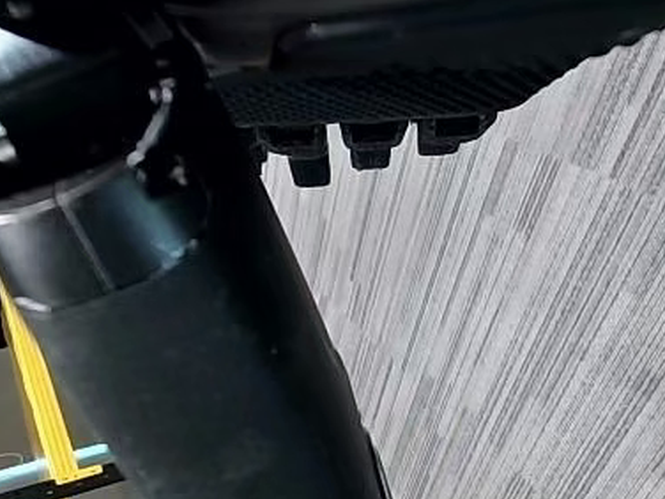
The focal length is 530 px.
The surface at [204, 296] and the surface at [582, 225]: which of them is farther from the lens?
The surface at [582, 225]
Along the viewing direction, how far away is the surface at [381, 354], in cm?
109.3 cm
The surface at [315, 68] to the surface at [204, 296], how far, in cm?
3.2 cm
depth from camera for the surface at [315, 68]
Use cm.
6.9 cm
